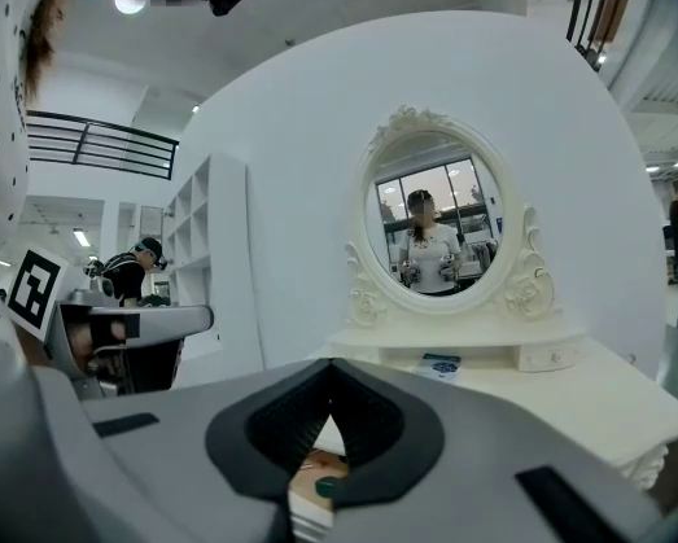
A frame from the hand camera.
### nearer the camera? the point at (163, 197) or the point at (332, 204)
the point at (332, 204)

### nearer the camera? the point at (324, 121) or the point at (469, 322)
the point at (469, 322)

### nearer the camera? the point at (463, 228) or the point at (154, 189)
the point at (463, 228)

